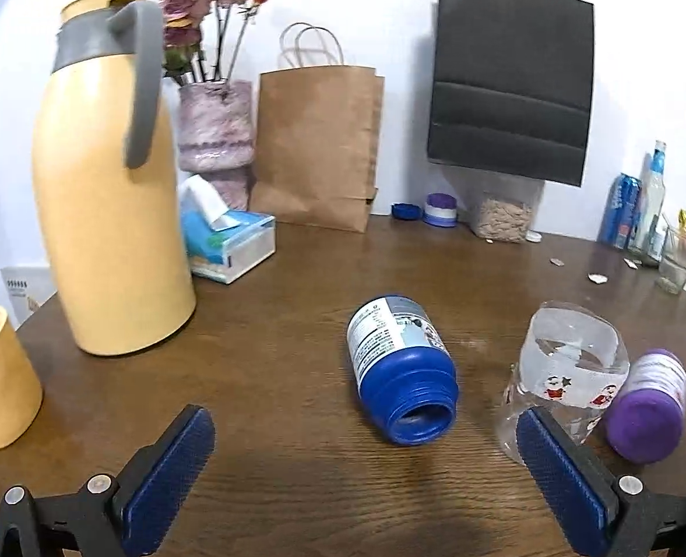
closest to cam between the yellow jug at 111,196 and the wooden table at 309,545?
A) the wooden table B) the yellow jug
A)
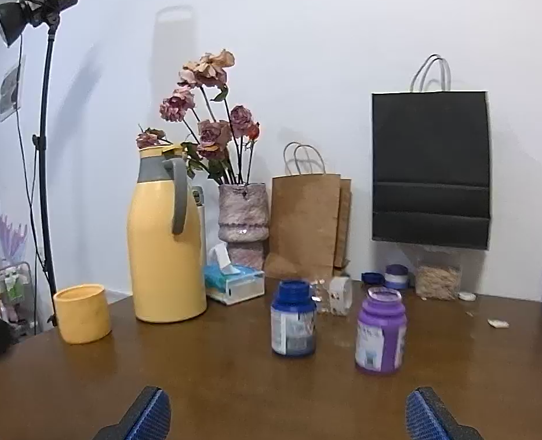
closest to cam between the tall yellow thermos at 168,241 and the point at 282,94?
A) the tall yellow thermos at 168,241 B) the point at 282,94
A)
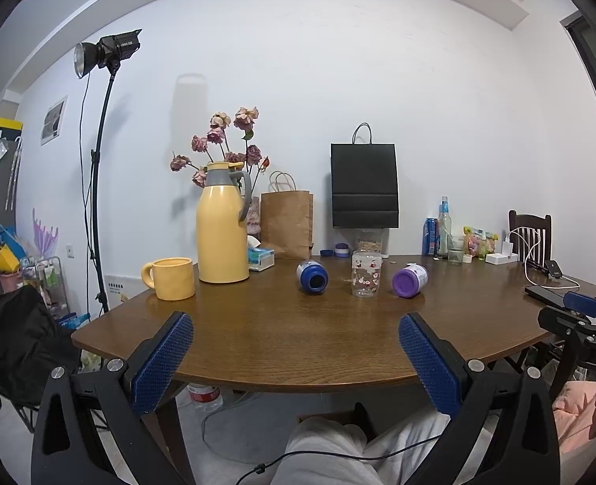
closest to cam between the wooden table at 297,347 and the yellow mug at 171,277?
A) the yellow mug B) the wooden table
B)
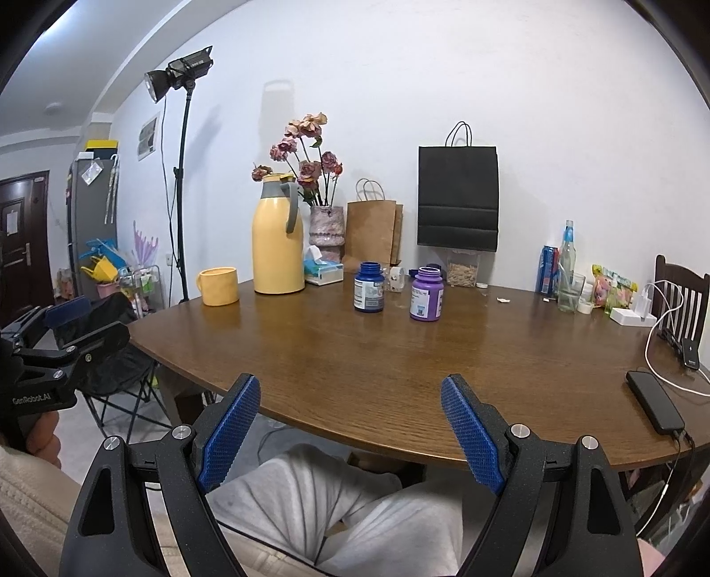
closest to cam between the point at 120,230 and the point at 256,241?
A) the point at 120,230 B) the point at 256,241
B)
